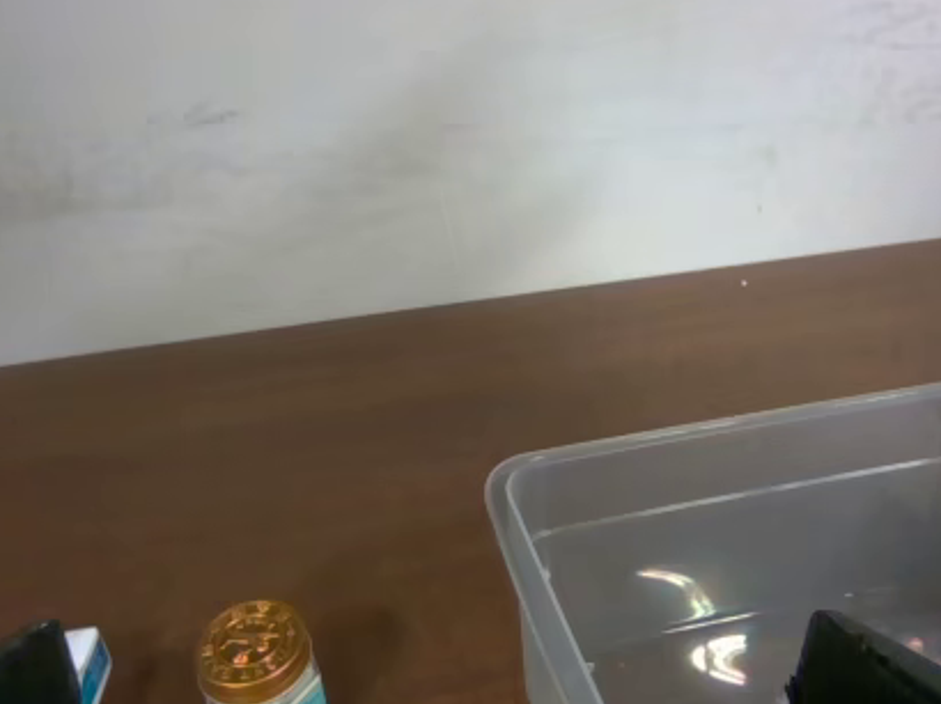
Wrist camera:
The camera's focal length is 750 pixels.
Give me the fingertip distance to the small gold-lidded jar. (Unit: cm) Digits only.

17.3

